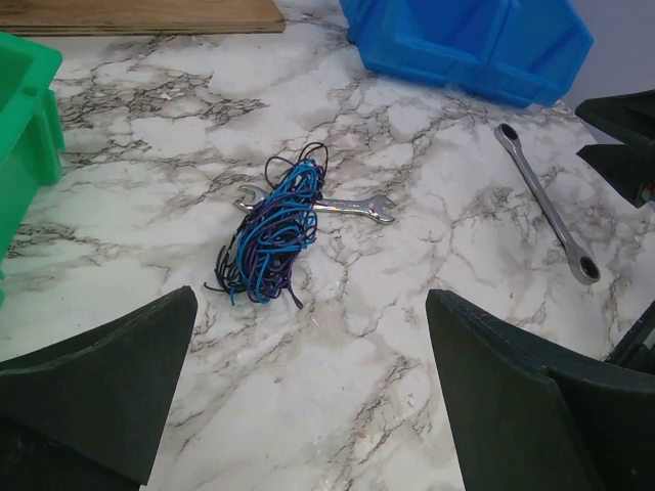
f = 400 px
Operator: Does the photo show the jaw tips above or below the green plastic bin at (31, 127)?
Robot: below
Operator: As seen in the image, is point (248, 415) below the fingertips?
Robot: yes
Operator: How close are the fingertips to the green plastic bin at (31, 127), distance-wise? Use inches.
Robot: 7.3 inches
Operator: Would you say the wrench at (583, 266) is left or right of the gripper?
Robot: right
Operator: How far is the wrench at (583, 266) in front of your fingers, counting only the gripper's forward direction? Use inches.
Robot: 7.8 inches
